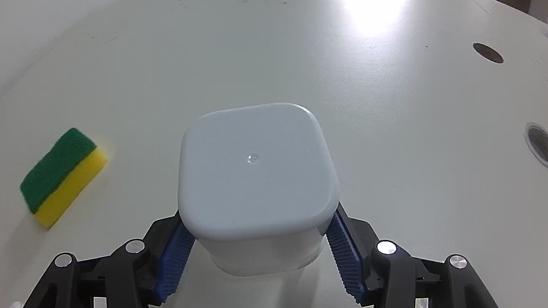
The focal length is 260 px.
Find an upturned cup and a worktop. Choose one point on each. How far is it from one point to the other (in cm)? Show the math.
Upturned cup: pixel (257, 172), depth: about 8.5 cm
Worktop: pixel (305, 37), depth: about 32.7 cm
Gap in the image plane: about 15.5 cm
Depth gap = 32.7 - 8.5 = 24.2 cm
Distance = sqrt(gap in the image plane^2 + depth gap^2) = sqrt(15.5^2 + 24.2^2) = 28.7 cm
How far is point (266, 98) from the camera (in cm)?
24.5
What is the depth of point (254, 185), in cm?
8.2
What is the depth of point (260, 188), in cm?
8.1
